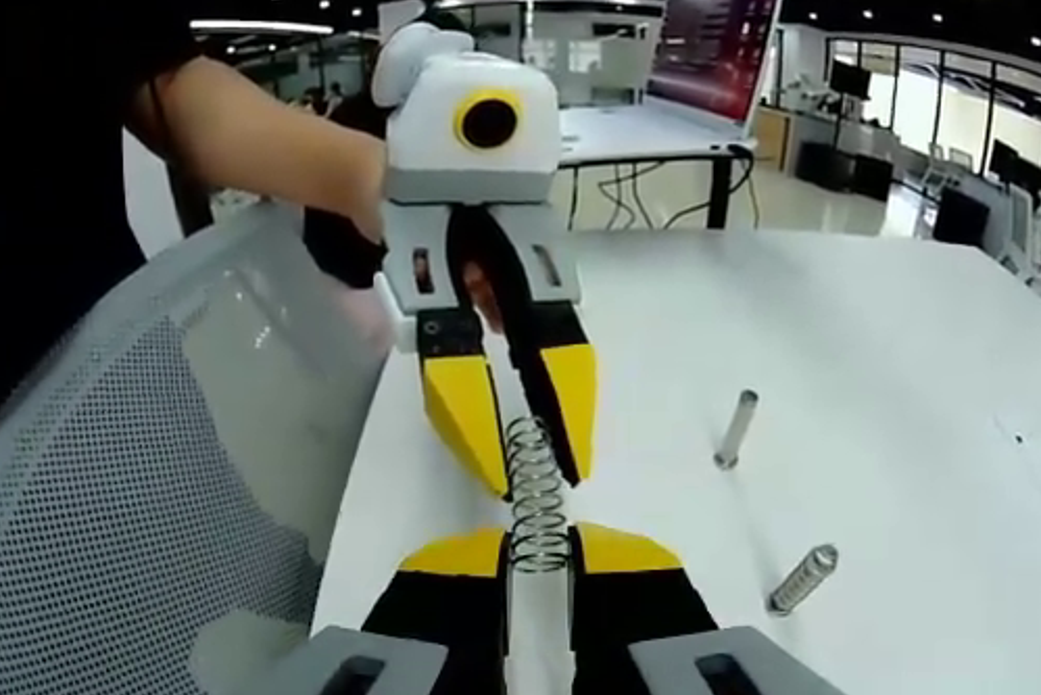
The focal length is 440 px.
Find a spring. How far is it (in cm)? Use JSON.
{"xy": [537, 547], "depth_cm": 11.7}
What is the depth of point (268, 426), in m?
0.24
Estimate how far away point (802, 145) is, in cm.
375.6
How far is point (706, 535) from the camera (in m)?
0.22
